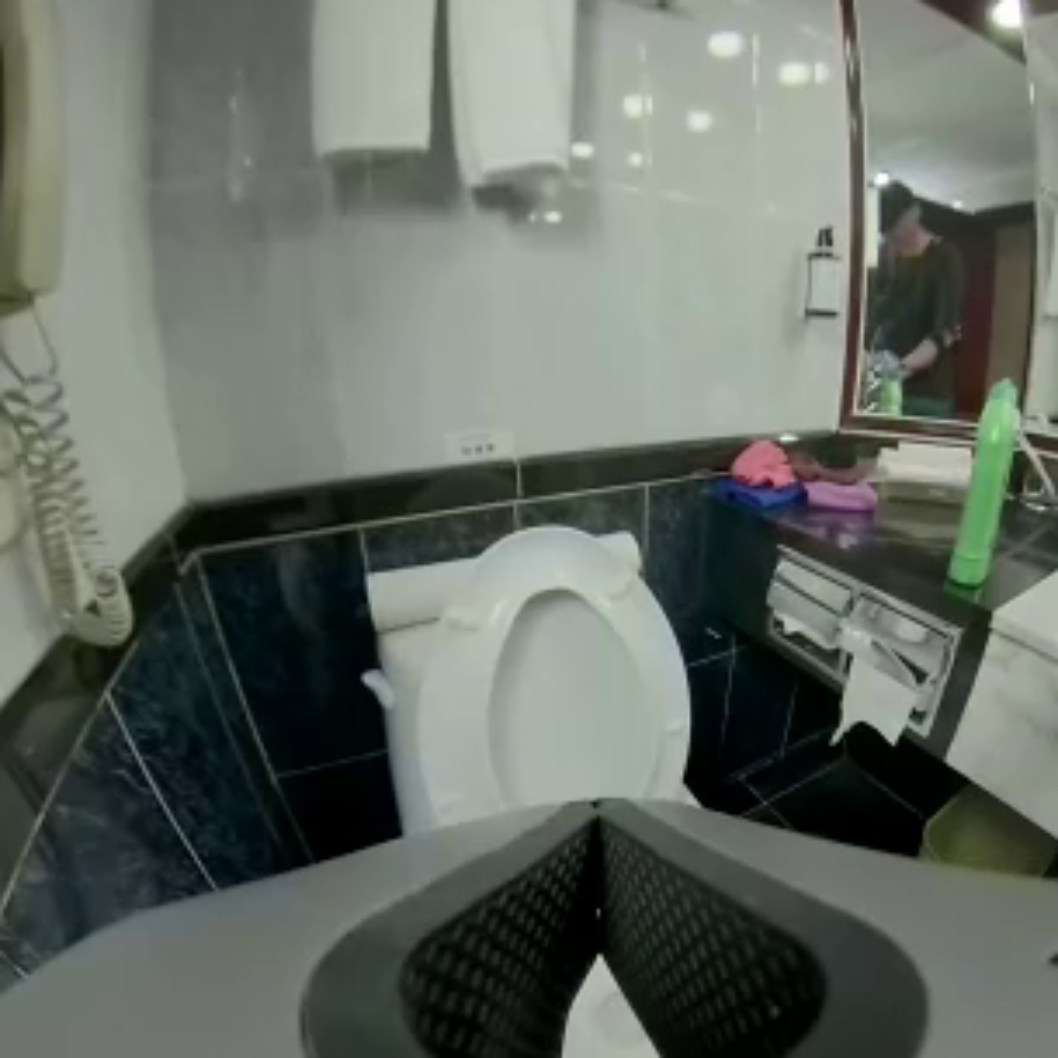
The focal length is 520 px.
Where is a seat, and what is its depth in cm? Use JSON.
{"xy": [546, 560], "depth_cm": 59.3}
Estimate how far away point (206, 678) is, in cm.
56.1
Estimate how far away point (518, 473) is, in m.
0.767
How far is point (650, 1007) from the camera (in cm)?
8.1
